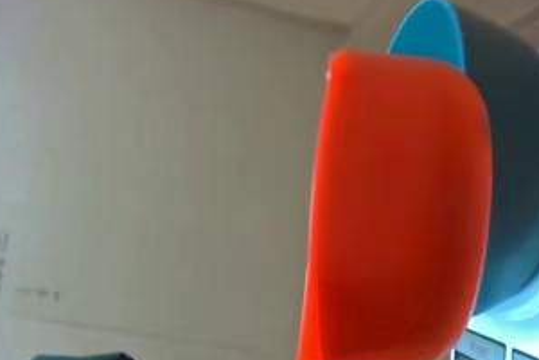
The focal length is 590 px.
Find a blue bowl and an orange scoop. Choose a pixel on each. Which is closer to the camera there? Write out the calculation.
Blue bowl: pixel (523, 242), depth: about 24.7 cm
Orange scoop: pixel (403, 161), depth: about 9.4 cm
Comparison: 9.4 < 24.7
Closer to the camera: orange scoop
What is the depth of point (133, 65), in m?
1.02
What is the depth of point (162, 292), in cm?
109.8
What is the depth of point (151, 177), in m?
1.06
